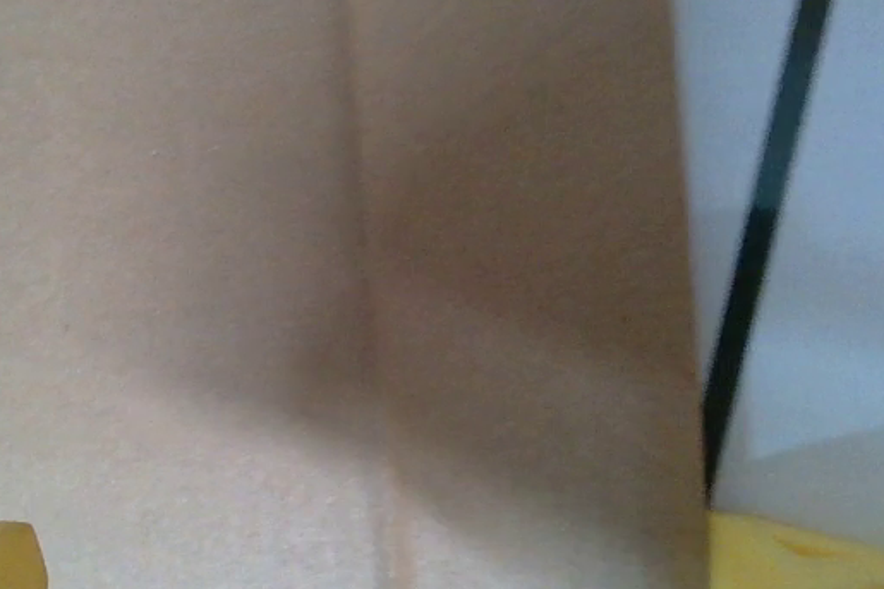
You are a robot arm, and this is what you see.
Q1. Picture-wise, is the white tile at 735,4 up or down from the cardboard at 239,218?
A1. up

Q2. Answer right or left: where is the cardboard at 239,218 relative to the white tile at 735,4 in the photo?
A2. left

